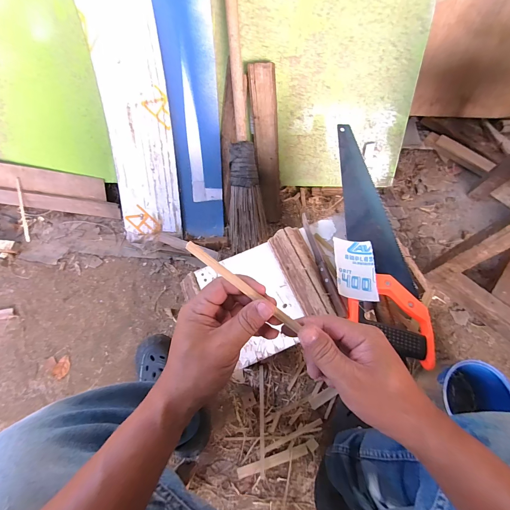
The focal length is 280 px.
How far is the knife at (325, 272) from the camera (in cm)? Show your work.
Edges: (301, 215), (345, 317)
Real size across the line of sight ≈ 18.5 cm
Size in pixels = √((345 − 301)² + (317 − 215)²) = 111 px
Depth = focal length × real size ÷ size in pixels = 280 × 18.5 ÷ 111 = 46.7 cm
